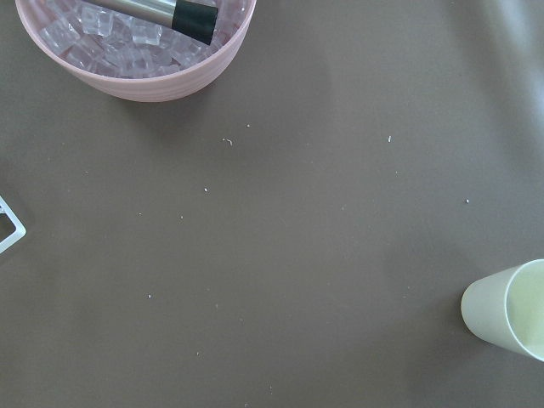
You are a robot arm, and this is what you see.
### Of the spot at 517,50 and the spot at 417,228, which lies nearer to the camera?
spot at 417,228

